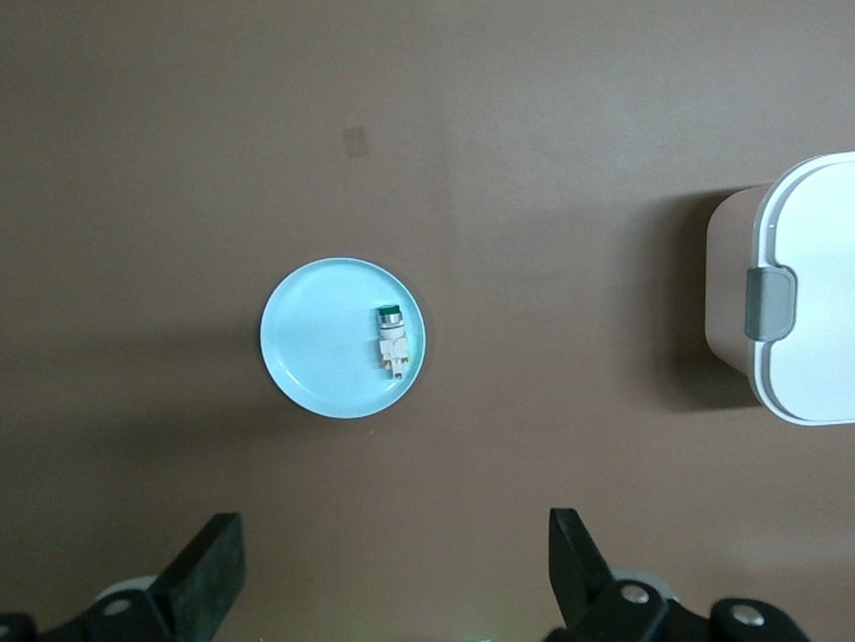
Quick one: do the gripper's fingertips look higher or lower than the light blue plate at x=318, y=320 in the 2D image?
lower
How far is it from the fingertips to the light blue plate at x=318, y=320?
0.448 m
